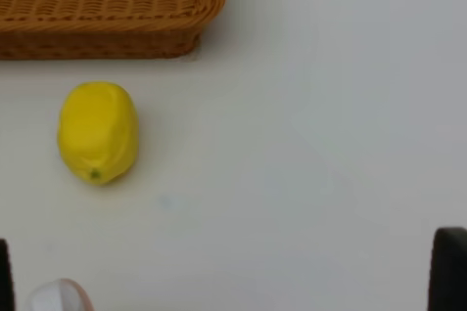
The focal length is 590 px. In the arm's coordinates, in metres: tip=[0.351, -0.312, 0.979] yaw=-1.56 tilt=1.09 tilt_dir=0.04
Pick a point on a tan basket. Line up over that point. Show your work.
Tan basket: at (65, 42)
Going straight down, the gripper lands: below the image
Offset right in the image ≈ -0.135 m
Offset up in the image ≈ 0.325 m
Image right, in the arm's axes = (cos(yaw), sin(yaw)) = (cos(-1.56), sin(-1.56)) = (0.011, -1.000)
Image up, in the arm's axes = (-sin(yaw), cos(yaw)) = (1.000, 0.011)
Move = offset right × image right + offset up × image up = -0.135 × (0.011, -1.000) + 0.325 × (1.000, 0.011) = (0.324, 0.139) m
Goal = tip + move = (0.351, -0.312) + (0.324, 0.139) = (0.675, -0.173) m
Length of the move = √(0.324² + 0.139²) = 0.353 m
Lined up before the move (within 0.02 m)? 0.353 ≥ 0.02, so no
